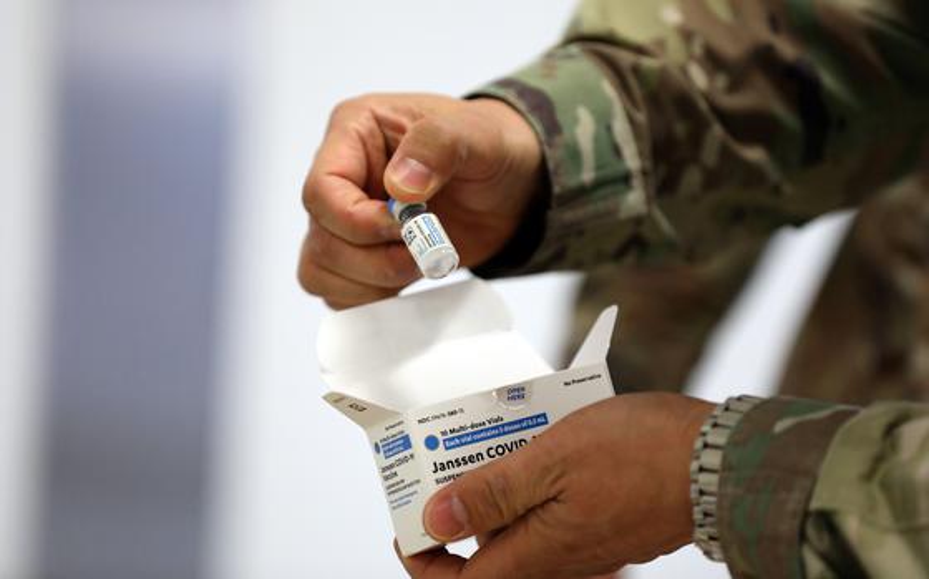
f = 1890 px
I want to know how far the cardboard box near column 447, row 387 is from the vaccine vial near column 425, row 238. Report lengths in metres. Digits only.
0.061
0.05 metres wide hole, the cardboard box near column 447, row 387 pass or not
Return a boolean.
false
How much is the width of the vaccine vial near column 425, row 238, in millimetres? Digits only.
14
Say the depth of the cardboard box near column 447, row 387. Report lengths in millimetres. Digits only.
712
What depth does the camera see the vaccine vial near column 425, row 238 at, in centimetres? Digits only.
68.8
